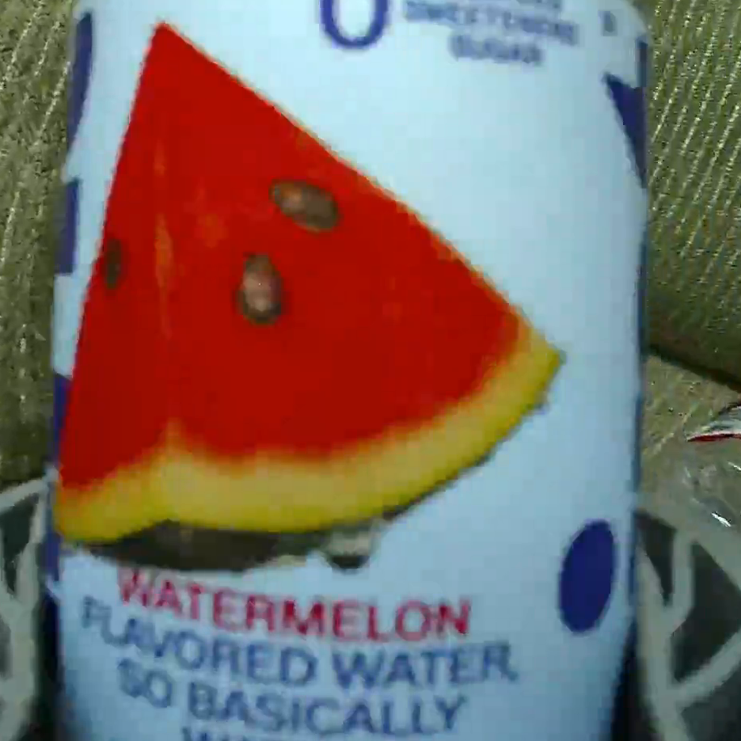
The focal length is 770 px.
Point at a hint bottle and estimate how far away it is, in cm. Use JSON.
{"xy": [345, 370], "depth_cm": 6.2}
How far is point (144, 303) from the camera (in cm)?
6.7
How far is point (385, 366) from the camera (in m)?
0.062
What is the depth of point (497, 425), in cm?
6.4
